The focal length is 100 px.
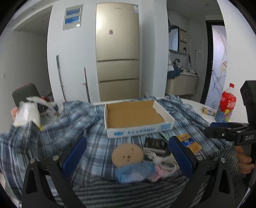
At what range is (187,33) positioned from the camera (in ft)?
4.707

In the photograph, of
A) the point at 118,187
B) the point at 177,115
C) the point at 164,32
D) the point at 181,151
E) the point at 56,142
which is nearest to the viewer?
the point at 181,151

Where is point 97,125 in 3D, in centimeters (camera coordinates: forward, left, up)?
(35.5, 11.6, -6.6)

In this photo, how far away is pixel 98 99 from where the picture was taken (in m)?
1.715

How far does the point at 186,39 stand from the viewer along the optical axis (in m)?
1.497

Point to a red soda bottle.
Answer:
(226,104)

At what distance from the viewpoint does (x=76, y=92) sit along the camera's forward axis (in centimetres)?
154.2

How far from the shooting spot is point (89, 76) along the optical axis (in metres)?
1.489

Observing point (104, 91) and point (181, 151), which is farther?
point (104, 91)

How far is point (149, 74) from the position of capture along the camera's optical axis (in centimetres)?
145.9

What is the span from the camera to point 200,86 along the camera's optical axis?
1631 mm

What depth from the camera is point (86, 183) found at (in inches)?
6.18

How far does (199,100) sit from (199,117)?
1899mm

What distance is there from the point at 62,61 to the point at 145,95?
1.575m

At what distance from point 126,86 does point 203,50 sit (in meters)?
1.816

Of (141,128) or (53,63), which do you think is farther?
(53,63)

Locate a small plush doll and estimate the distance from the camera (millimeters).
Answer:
(128, 154), 227 millimeters

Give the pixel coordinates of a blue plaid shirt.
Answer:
(89, 121)

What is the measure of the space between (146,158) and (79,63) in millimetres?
1629

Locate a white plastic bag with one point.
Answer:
(27, 113)

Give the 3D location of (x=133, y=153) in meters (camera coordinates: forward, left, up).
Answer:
(0.229, -0.014, -0.115)

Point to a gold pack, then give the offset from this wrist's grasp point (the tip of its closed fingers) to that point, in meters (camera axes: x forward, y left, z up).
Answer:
(208,110), offset (0.286, -0.451, 0.020)

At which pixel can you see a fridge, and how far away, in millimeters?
(117, 51), 988 millimeters
